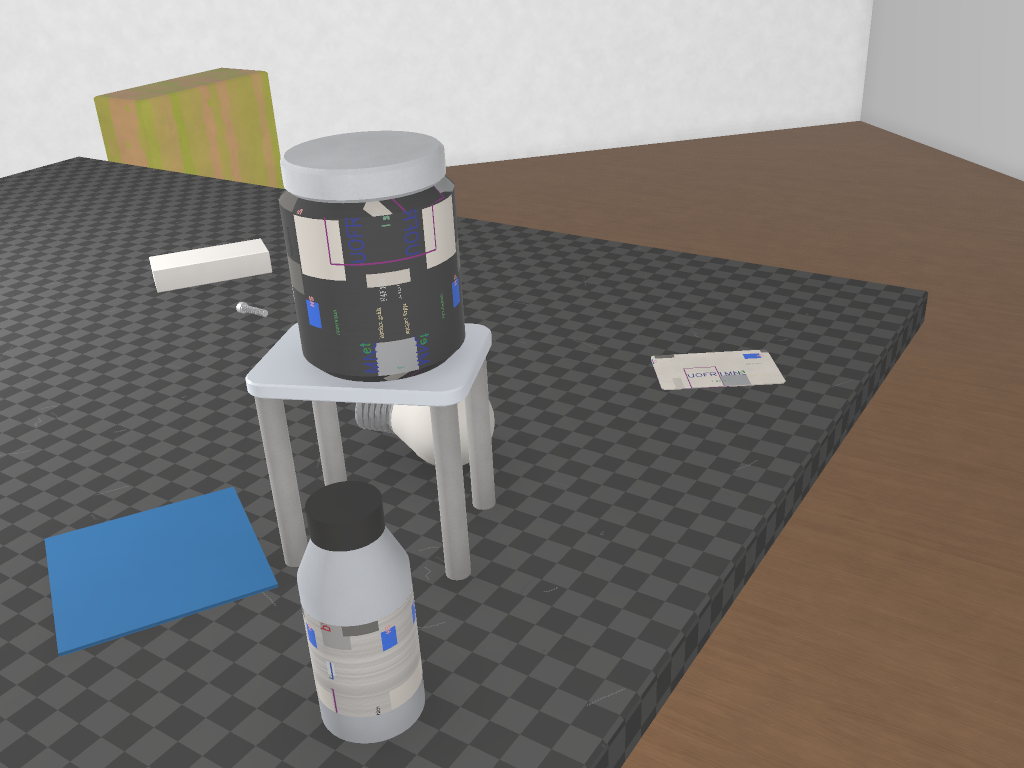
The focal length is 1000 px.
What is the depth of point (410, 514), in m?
0.571
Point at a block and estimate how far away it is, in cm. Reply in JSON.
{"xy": [210, 265], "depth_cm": 91.3}
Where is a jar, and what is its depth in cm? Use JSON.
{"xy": [373, 253], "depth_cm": 44.2}
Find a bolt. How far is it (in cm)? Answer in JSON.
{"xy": [250, 309], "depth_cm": 84.2}
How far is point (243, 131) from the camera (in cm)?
218.0
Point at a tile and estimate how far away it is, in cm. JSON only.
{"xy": [153, 569], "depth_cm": 53.2}
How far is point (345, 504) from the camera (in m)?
0.391
